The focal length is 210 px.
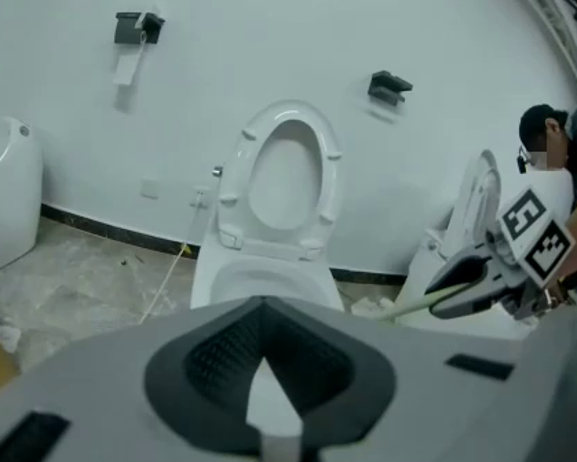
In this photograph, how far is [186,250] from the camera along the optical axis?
101.3cm

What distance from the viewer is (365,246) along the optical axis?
1202 millimetres

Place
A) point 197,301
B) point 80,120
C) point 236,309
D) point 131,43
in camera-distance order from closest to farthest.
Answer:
point 236,309 → point 197,301 → point 131,43 → point 80,120

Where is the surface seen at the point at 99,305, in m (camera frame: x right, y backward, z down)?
(-0.719, -0.622, 0.325)

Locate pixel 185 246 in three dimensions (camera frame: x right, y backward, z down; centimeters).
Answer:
(-52.9, -100.3, 9.0)

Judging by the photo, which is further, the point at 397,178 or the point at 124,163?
the point at 397,178

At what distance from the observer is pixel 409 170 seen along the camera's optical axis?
102.6 centimetres

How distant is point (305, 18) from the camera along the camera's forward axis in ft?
1.978

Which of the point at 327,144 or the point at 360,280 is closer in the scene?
the point at 327,144

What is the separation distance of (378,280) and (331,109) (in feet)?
3.509

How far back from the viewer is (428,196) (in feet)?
3.702

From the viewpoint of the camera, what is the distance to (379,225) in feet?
3.782

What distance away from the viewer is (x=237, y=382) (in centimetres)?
9.1

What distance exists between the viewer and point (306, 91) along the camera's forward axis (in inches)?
30.04

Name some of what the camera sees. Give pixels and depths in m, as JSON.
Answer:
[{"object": "toilet", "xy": [269, 255], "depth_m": 0.605}]

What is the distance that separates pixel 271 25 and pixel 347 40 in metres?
0.342

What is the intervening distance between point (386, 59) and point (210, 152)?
0.936 meters

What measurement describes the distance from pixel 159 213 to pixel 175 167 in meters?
0.256
